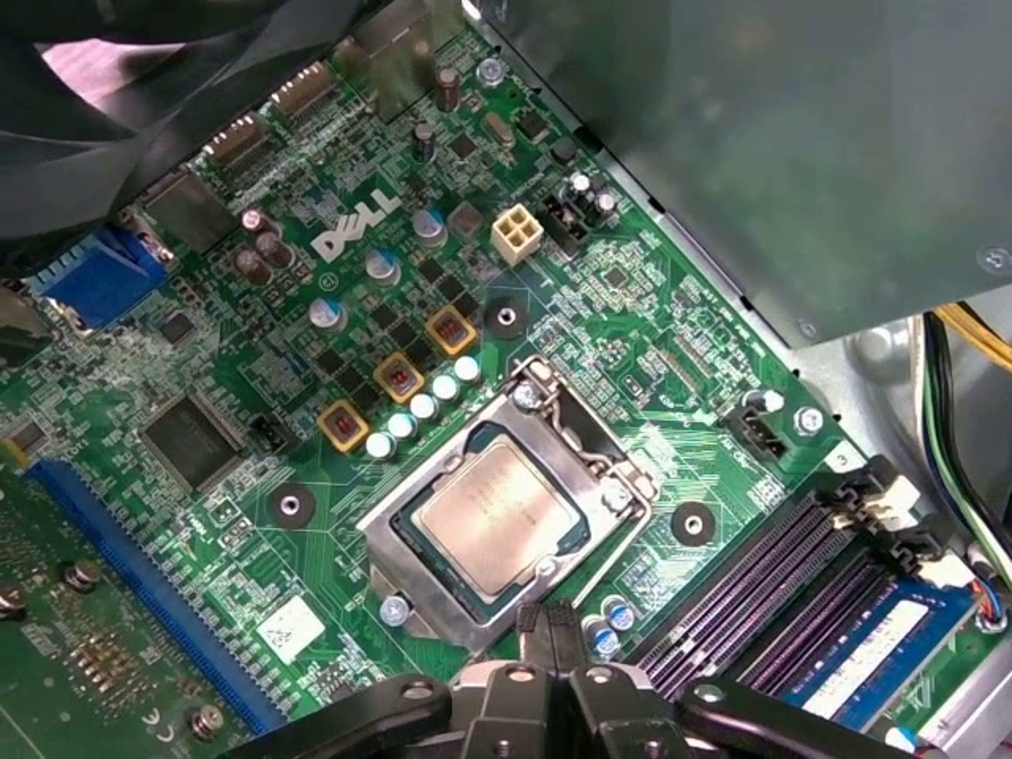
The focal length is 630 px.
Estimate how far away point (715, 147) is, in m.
0.15
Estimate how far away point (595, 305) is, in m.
0.17
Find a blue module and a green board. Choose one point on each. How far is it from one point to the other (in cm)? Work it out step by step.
Blue module: pixel (111, 269), depth ≈ 14.7 cm
Green board: pixel (630, 323), depth ≈ 17.3 cm
Difference in the image plane ≈ 12.8 cm
Depth difference = 17.3 − 14.7 = 2.6 cm
Total distance = √(difference in the image plane² + depth difference²) = √(12.8² + 2.6²) = 13.1 cm
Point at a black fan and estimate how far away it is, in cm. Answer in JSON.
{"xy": [100, 117], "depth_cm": 10.5}
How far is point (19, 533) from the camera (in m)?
0.13
